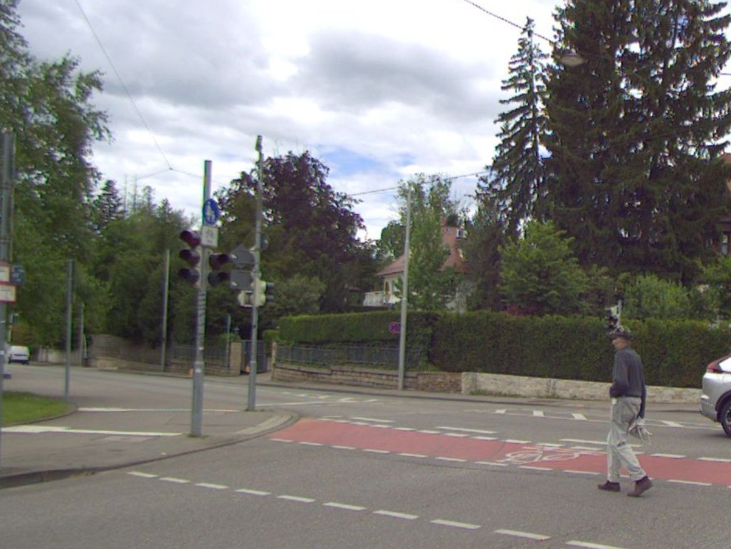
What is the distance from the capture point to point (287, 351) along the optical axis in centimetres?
4449

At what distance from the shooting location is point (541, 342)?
101 feet

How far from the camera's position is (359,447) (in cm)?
1158

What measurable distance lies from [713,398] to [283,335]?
3308 cm

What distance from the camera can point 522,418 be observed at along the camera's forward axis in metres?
15.9

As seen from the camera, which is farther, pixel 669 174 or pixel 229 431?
pixel 669 174

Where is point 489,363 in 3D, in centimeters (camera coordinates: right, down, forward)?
(494, 341, 3241)

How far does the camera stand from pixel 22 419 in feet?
49.7

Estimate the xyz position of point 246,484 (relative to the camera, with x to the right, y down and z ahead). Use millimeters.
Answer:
(-1233, 2149, 9052)

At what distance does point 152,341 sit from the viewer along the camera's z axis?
64.7 metres

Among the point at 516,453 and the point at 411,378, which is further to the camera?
the point at 411,378

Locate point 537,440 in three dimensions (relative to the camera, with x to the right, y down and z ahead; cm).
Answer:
(257, 239, 1202)

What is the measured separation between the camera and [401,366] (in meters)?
35.2

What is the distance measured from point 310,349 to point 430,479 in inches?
1312

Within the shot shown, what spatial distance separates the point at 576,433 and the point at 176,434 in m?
6.21

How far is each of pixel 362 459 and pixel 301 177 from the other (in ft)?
242

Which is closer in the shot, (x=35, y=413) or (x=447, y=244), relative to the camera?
(x=35, y=413)

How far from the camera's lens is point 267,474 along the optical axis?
380 inches

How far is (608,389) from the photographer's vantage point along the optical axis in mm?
7836

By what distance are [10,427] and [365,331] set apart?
2432cm

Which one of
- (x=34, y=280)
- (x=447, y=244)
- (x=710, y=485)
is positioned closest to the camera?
(x=710, y=485)

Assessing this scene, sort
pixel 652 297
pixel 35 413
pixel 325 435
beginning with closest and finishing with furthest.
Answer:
pixel 325 435, pixel 35 413, pixel 652 297

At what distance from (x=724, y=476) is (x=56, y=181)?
61.6 ft
